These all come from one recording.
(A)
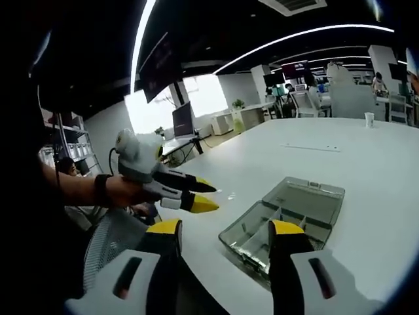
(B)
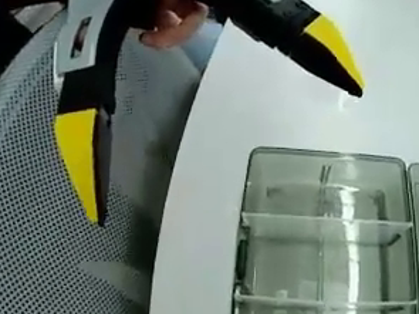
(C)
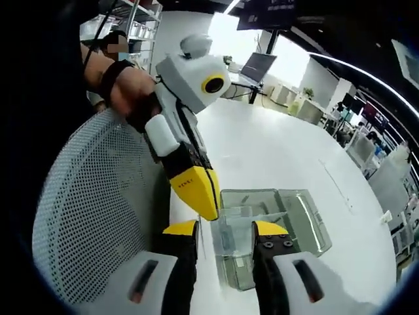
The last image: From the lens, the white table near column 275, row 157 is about 16.3 inches away.
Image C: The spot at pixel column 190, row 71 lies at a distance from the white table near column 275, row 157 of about 14.8 inches.
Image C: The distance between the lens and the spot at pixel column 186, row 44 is 3.9 inches.
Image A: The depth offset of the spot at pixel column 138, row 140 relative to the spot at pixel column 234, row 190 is -9.6 inches.
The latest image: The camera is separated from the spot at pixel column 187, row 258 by 2.2 inches.
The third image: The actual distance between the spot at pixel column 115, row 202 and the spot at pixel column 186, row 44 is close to 7.9 inches.
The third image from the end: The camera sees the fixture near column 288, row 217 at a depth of 8.5 inches.
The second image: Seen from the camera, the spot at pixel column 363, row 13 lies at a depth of 14.8 inches.
